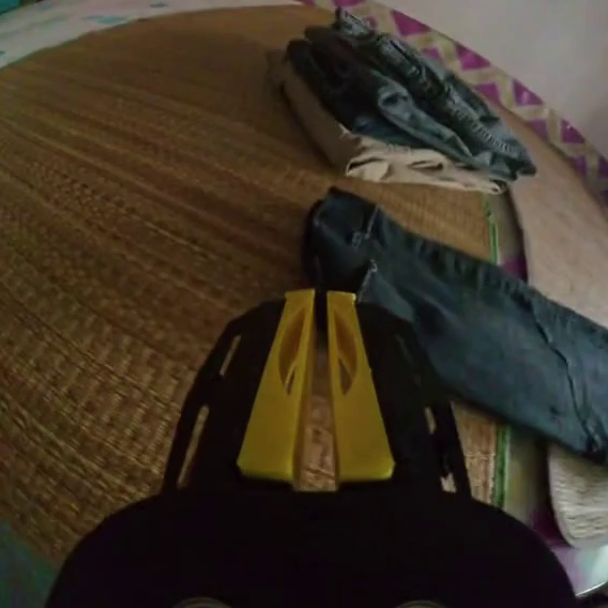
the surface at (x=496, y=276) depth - 40.5 centimetres
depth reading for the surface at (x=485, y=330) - 34.3 centimetres
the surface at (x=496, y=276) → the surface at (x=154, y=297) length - 45.4 centimetres
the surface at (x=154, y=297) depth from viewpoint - 25.5 centimetres
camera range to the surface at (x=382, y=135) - 40.5 centimetres
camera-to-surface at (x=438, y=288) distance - 34.8 centimetres
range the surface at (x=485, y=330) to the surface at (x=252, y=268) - 29.4 centimetres
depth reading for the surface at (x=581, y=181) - 135.2 centimetres
